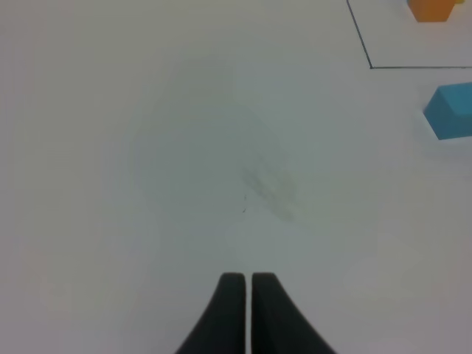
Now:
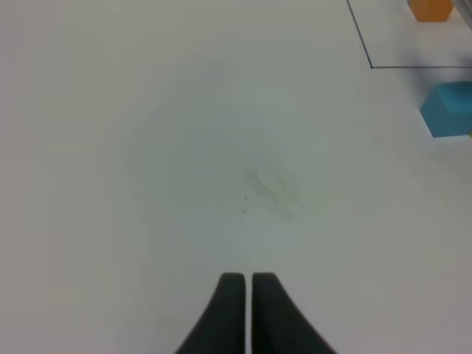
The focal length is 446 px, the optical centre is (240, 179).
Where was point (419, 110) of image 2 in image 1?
[422, 111]
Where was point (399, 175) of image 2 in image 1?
[401, 176]
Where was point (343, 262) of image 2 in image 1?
[345, 265]
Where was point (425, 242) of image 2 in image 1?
[429, 245]
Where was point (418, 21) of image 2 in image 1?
[418, 21]
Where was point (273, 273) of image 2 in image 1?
[272, 274]
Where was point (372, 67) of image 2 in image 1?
[371, 67]
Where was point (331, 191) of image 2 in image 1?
[332, 192]
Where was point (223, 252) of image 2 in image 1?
[221, 255]
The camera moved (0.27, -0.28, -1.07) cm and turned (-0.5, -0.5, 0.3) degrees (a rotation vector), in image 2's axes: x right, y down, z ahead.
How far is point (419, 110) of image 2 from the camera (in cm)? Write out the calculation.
In image 1: (422, 111)
Lens distortion: small
With the camera's turn undone = (422, 111) rotated by (0.5, 0.5, -0.3) degrees = (426, 106)
Shift in x = 426 − 419 = 7 px, too small to triangulate
Depth by eye ≈ 48.2 cm
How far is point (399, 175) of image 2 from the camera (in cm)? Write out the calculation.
In image 1: (401, 176)
Lens distortion: small
With the camera's turn undone = (401, 176) rotated by (0.5, 0.5, -0.3) degrees = (405, 171)
Shift in x = 405 − 399 = 6 px, too small to triangulate
Depth by eye ≈ 42.7 cm
